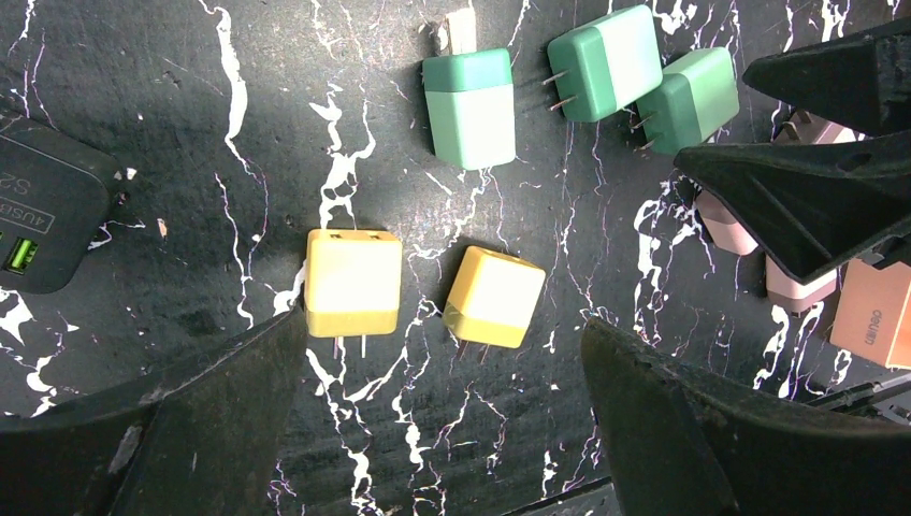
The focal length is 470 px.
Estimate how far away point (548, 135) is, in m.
0.245
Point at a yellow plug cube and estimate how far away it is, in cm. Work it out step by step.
Location: (352, 285)
Edges: (353, 230), (353, 335)
Span in pixels = 335 - 230 = 105 px
Actual span ~ 4.8 cm
Depth = focal length * actual span / span in pixels = 470 * 4.8 / 105 = 21.5 cm
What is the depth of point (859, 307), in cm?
38.2
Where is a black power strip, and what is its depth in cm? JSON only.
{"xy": [58, 180], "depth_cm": 14.9}
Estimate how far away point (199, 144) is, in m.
0.189
